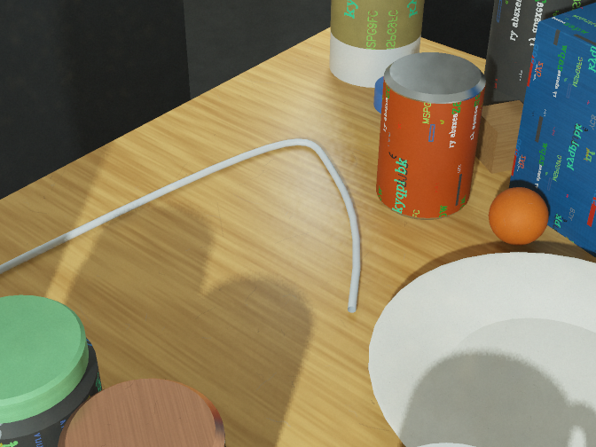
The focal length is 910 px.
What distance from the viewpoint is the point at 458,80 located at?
661mm

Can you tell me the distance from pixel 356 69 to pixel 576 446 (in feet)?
1.479

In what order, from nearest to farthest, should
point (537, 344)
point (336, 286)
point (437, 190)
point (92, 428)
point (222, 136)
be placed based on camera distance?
point (92, 428)
point (537, 344)
point (336, 286)
point (437, 190)
point (222, 136)

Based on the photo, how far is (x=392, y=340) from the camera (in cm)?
57.9

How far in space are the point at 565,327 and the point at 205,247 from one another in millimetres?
262

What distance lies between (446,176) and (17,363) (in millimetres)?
375

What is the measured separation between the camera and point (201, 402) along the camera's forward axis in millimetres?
415

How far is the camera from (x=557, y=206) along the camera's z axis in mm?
688

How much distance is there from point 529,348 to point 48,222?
1.218 ft

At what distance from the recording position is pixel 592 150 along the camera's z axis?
25.23 inches

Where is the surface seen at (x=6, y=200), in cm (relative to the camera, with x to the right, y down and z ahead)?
(-23.5, -1.8, 72.7)

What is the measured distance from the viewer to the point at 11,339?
42.3cm

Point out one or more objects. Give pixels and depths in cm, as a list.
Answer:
- can (428, 134): 65.9 cm
- ball (518, 215): 65.8 cm
- jar (10, 373): 40.5 cm

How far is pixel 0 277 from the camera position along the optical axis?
652 mm

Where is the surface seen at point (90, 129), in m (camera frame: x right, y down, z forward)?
(-0.270, -0.123, 1.175)

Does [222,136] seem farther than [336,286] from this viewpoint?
Yes

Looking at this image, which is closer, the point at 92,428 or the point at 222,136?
the point at 92,428

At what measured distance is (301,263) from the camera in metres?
0.667
